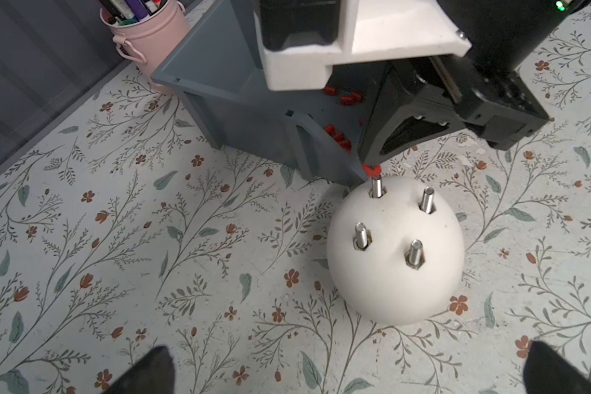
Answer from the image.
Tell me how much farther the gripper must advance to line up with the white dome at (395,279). 5.1in
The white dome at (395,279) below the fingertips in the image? No
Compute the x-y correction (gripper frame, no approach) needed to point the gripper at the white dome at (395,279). Right by 1.5in; down by 3.9in
